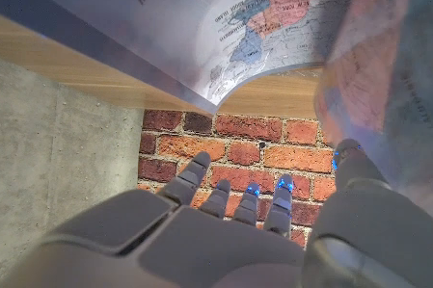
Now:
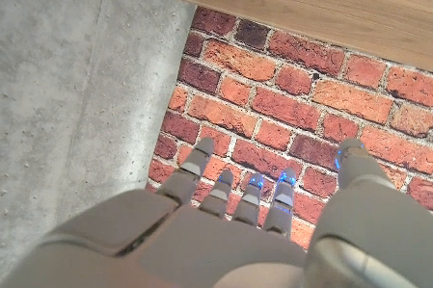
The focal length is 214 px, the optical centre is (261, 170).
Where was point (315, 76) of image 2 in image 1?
[262, 145]
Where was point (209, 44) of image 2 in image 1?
[162, 140]
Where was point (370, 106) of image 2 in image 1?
[315, 160]
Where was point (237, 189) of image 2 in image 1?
hidden
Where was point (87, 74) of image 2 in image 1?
[46, 208]
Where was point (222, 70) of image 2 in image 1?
[177, 160]
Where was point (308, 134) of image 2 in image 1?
[267, 197]
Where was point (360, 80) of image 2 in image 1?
[299, 140]
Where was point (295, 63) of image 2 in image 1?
[241, 138]
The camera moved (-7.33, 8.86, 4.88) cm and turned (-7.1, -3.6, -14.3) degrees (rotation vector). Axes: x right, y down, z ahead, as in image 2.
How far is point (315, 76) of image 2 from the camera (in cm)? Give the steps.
Same point in image 1: (262, 145)
Lens distortion: small, but non-square pixels can throw off triangulation
Estimated depth ≈ 54.1 cm
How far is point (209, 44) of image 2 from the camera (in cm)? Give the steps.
Same point in image 1: (162, 140)
Lens distortion: small, but non-square pixels can throw off triangulation
Estimated depth ≈ 57.8 cm
